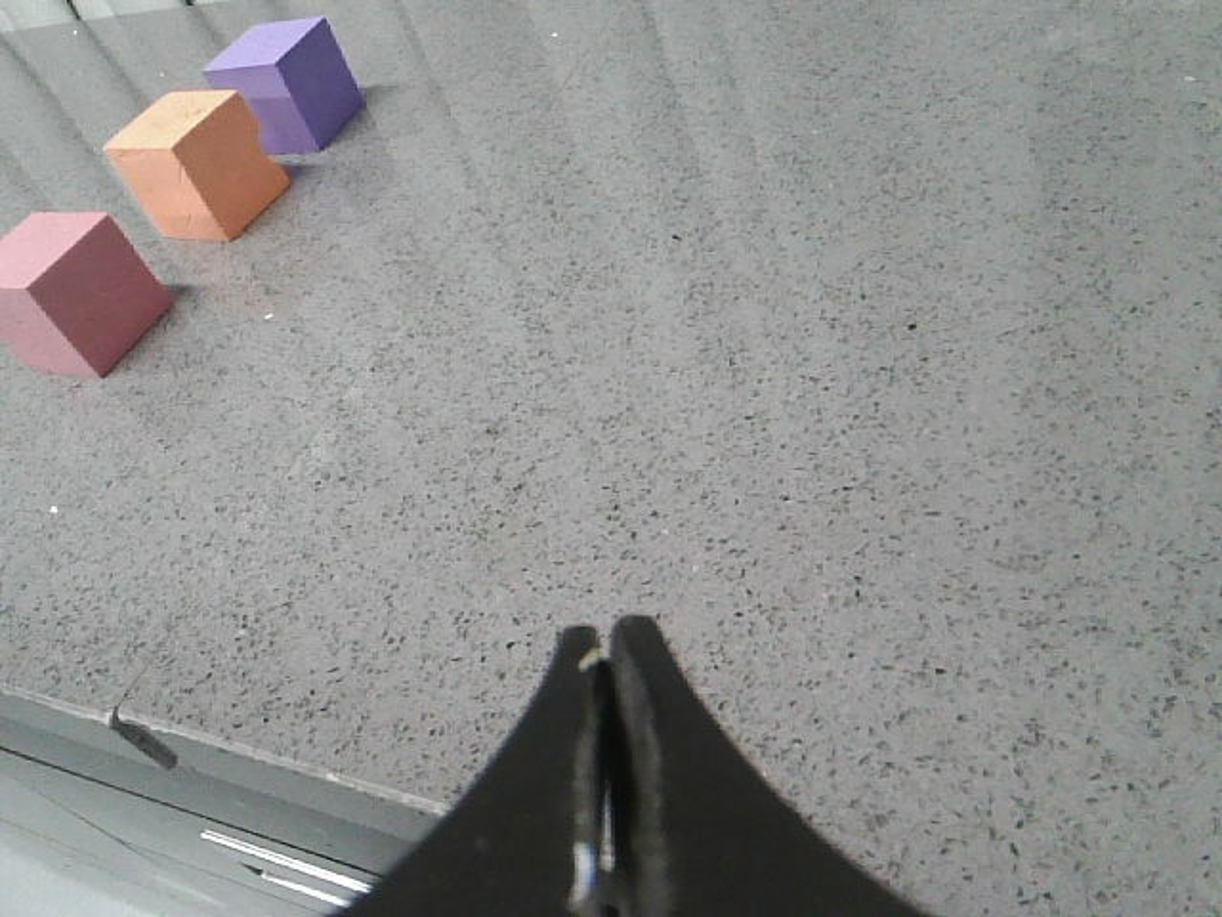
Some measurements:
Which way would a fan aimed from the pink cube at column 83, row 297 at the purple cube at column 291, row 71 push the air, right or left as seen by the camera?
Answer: right
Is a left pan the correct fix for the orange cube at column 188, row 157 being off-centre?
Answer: yes
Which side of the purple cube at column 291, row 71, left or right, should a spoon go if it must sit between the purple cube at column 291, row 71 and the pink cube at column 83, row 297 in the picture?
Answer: left
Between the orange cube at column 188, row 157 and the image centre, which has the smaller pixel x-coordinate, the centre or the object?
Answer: the object
